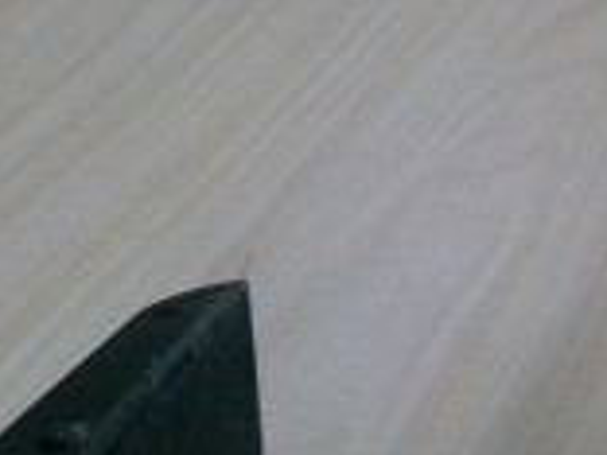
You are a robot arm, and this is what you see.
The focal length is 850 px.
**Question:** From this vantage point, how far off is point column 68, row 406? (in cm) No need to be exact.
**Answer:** 8

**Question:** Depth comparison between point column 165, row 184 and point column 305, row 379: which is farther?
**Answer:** point column 165, row 184

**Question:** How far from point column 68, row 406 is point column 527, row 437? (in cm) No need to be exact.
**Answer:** 14

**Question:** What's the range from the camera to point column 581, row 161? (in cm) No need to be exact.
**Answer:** 23

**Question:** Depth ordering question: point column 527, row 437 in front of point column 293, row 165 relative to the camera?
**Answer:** Yes.

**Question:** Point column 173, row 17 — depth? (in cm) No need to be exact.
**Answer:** 28

